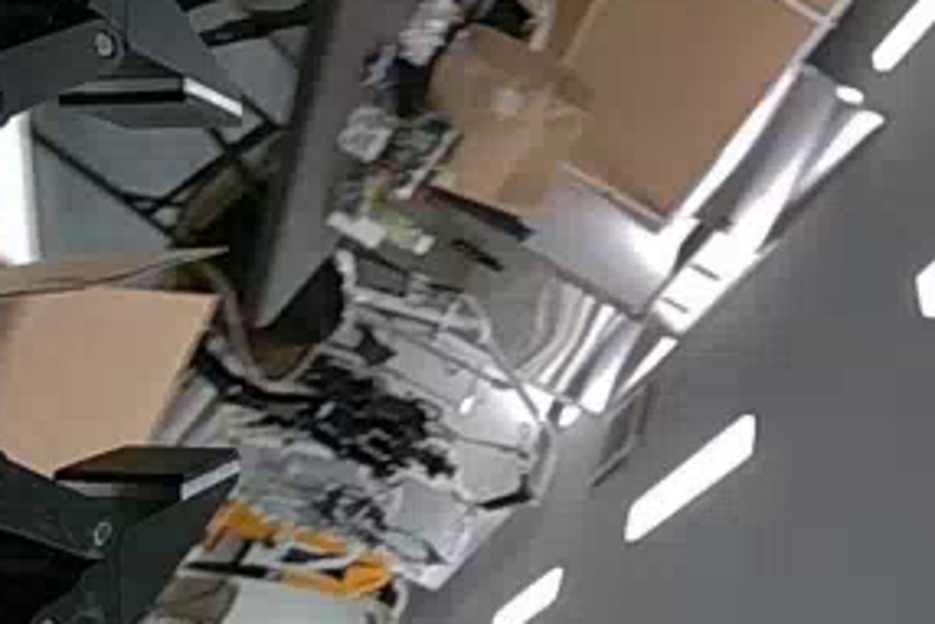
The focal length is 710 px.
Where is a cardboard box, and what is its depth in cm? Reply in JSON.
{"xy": [511, 99], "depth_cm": 143.2}
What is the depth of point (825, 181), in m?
4.663
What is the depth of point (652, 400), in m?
5.474
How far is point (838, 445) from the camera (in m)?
3.034
